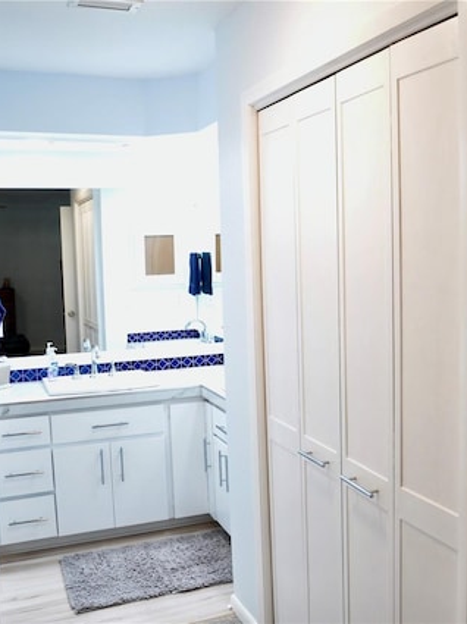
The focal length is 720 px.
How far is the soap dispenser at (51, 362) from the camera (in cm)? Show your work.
Opposite edges: (51, 341), (53, 377)
True size ≈ 20.1 cm
Apparent size = √((53 - 51)² + (377 - 341)²) = 36 px
Distance = focal length × true size / apparent size = 720 × 20.1 / 36 = 402.0 cm
